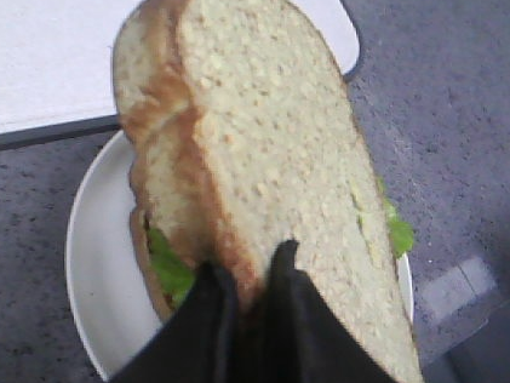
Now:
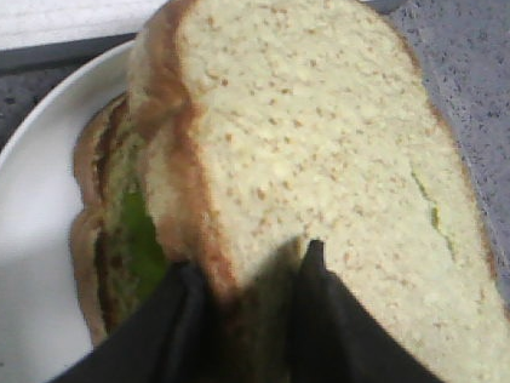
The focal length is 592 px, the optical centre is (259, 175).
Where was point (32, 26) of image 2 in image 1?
[114, 103]
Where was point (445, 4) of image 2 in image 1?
[385, 79]
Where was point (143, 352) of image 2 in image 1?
on the gripper
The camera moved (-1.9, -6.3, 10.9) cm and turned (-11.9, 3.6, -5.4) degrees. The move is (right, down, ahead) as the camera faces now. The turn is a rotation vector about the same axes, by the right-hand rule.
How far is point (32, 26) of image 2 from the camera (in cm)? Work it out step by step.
In image 1: (114, 103)
Lens distortion: small
Without the rotation = (114, 103) rotated by (11.9, -3.6, 5.4) degrees = (79, -46)
Disparity in y = -46 - 26 = -72 px
Pixels from centre = -46 - 175 = -221 px
Depth = (focal length · move down - pixels from centre · move ahead) / disparity = (592 · (-6.3) - (-221) · 10.9) / (-72) = (-3729.6 - (-2408.9)) / (-72) = -1320.7 / (-72) = 18.3 cm
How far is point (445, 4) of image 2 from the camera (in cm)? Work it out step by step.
In image 1: (385, 79)
Lens distortion: small
Without the rotation = (385, 79) rotated by (11.9, -3.6, 5.4) degrees = (367, -40)
Disparity in x = 367 - 445 = -78 px
Pixels from centre = 367 - 259 = 108 px
Depth = (focal length · move right - pixels from centre · move ahead) / disparity = (592 · (-1.9) - 108 · 10.9) / (-78) = (-1124.8 - 1177.2) / (-78) = -2302 / (-78) = 29.5 cm
